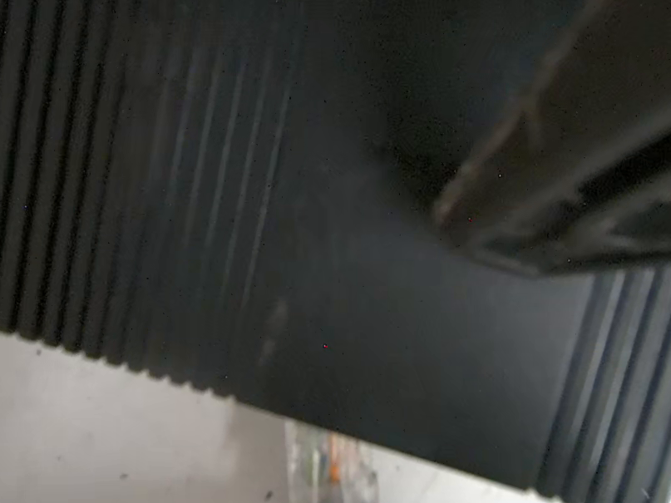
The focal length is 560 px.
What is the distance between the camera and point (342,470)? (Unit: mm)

I'd estimate 86 millimetres.

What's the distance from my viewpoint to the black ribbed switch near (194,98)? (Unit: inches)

Estimated at 2.7 inches.

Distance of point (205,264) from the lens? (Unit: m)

0.070 metres.

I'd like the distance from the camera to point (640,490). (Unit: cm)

Looks like 6.7 centimetres.

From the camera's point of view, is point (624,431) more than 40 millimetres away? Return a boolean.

True

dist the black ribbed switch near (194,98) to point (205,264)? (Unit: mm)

Around 19 millimetres.

